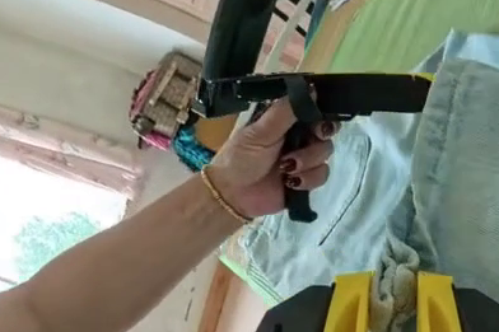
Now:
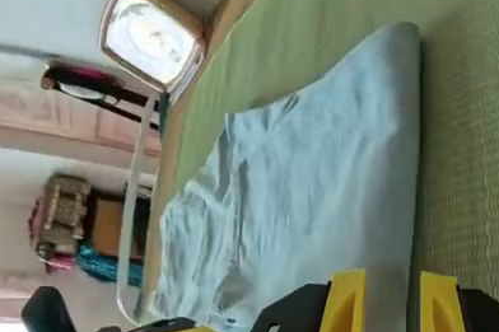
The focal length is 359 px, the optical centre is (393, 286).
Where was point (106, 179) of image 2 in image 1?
hidden
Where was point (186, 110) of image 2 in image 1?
[352, 17]
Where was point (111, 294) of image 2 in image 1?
hidden
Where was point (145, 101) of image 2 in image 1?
out of view
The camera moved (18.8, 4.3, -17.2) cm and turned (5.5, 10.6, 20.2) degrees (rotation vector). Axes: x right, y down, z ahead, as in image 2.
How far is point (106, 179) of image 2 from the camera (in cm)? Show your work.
Match in image 1: hidden, so can't triangulate
Depth ≈ 202.2 cm
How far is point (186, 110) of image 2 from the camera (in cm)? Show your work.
Match in image 1: (352, 17)
Lens distortion: too large to triangulate
Depth ≈ 93.7 cm
